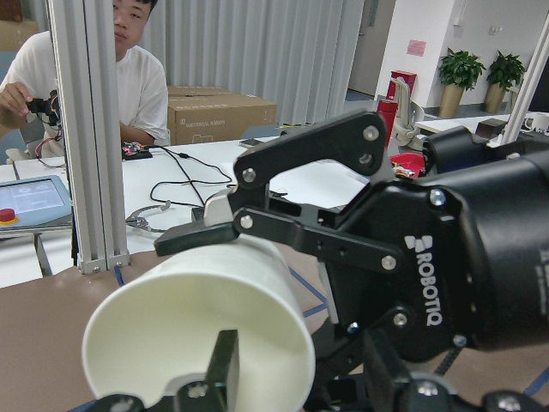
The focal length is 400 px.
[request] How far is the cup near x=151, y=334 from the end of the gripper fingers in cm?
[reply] 6.3
